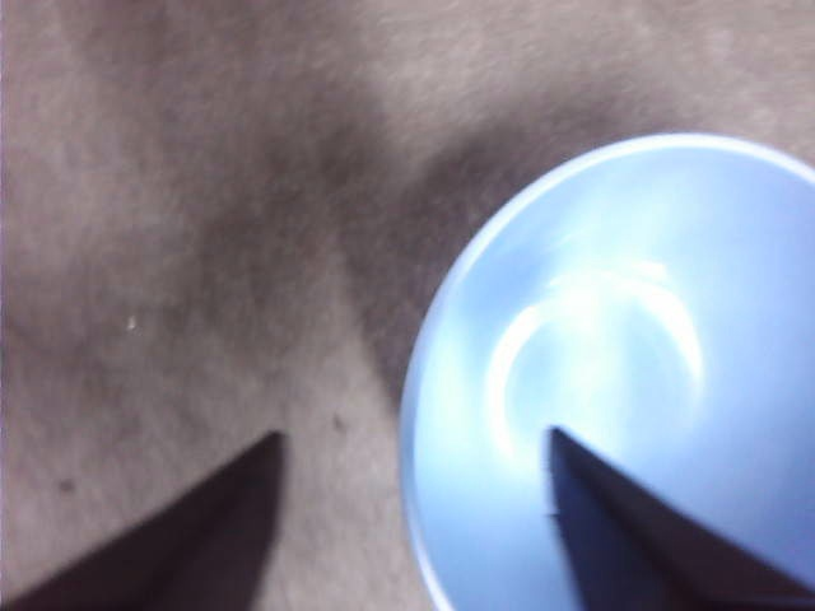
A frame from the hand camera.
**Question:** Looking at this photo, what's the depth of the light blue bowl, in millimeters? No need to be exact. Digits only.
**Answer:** 176

